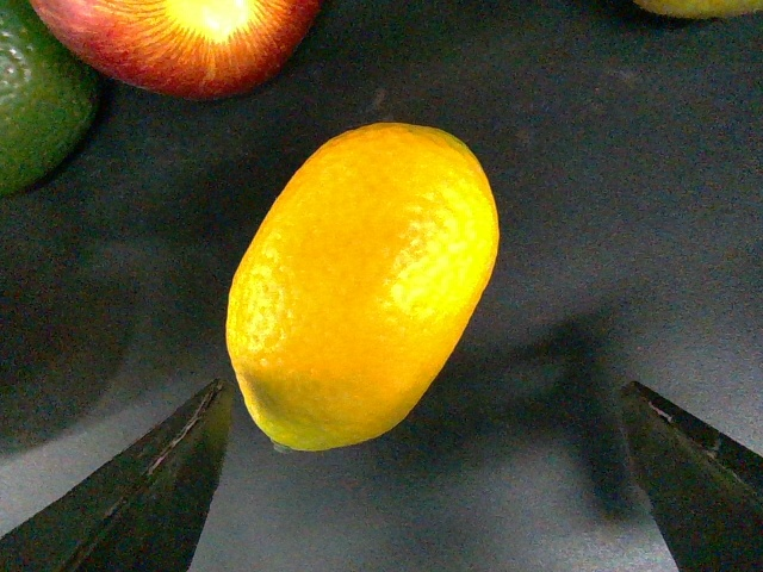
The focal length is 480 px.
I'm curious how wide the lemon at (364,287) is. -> 50 millimeters
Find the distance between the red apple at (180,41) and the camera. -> 107 millimeters
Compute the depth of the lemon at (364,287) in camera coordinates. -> 91 millimeters
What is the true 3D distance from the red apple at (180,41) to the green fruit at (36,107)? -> 52 millimeters
